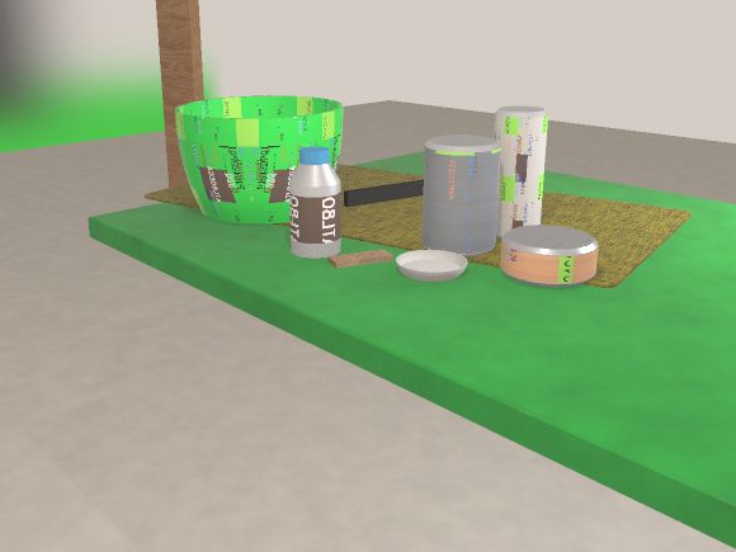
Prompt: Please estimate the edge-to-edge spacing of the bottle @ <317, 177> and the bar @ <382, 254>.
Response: roughly 13 mm

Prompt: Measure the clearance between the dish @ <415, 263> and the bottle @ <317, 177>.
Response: roughly 71 mm

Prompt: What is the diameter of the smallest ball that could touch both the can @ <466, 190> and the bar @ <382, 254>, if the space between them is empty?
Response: roughly 39 mm

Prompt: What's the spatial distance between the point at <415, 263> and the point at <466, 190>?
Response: roughly 84 mm

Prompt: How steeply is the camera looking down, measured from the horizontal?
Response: roughly 20°

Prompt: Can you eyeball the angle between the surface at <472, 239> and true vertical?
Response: roughly 0°

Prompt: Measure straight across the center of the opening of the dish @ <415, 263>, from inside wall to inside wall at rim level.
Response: roughly 65 mm

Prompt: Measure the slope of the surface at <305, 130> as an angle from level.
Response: roughly 88°

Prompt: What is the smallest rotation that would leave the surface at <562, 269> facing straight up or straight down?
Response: roughly 90°

